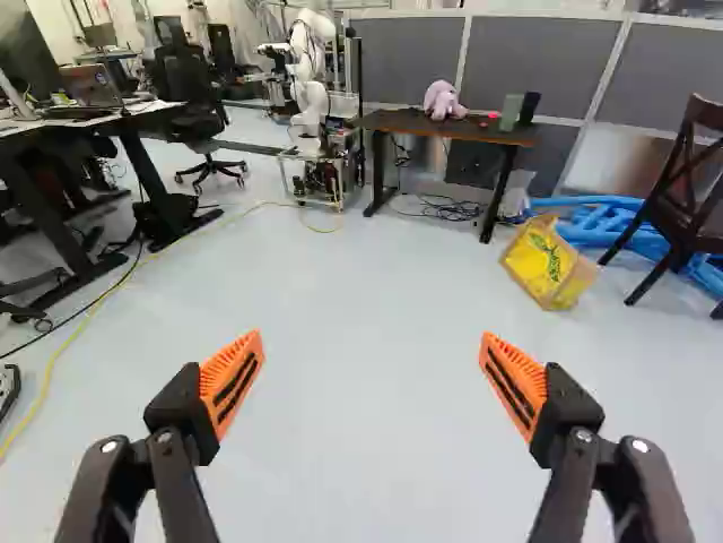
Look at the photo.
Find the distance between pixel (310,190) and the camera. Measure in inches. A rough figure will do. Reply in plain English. From where the picture was taken, pixel (310,190) is about 85 in away.
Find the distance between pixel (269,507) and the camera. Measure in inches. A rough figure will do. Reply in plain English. From where the picture was taken, pixel (269,507) is about 30 in away.
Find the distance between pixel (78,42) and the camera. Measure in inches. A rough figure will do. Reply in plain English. From where the picture was taken, pixel (78,42) is about 156 in away.
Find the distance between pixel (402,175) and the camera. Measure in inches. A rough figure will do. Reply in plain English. From where the picture was taken, pixel (402,175) is about 92 in away.
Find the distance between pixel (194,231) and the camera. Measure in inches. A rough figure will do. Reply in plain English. From where the picture was taken, pixel (194,231) is about 74 in away.
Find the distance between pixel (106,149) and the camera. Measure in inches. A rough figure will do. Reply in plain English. From where the picture was taken, pixel (106,149) is about 51 in away.
